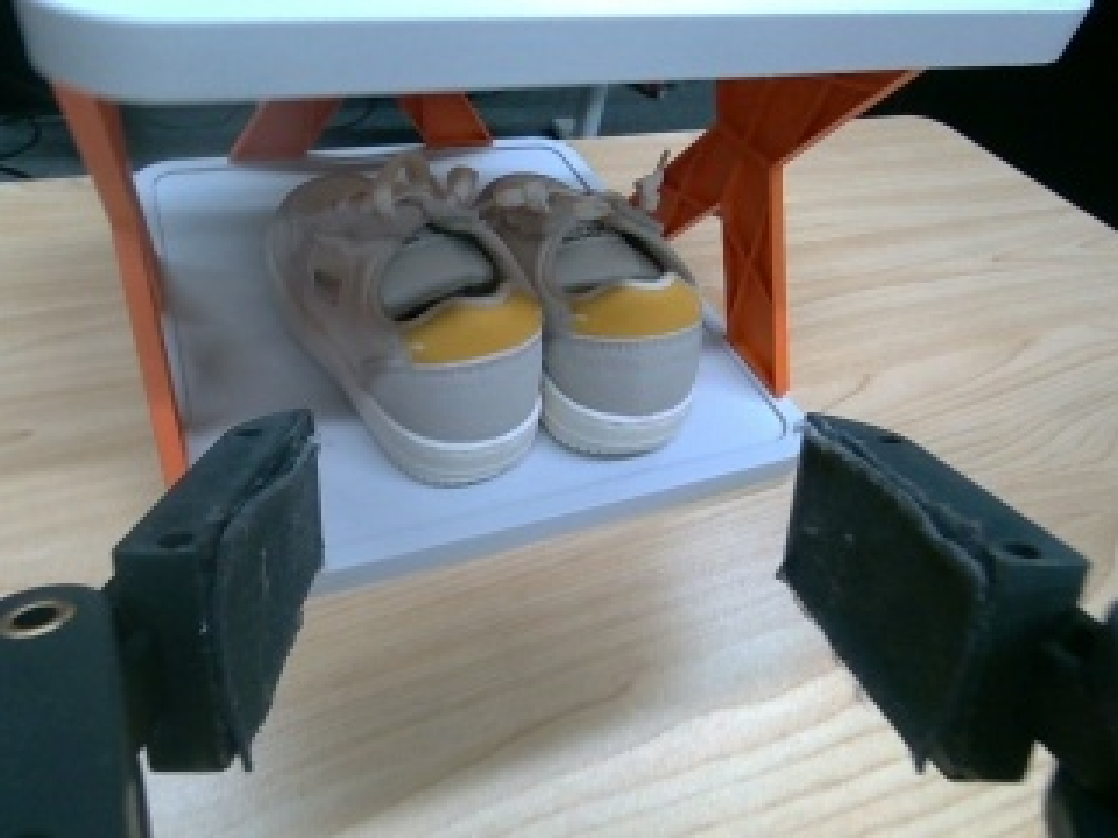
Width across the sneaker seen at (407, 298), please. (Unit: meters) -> Around 0.077 metres
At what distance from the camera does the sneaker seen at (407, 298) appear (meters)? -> Around 0.245 metres
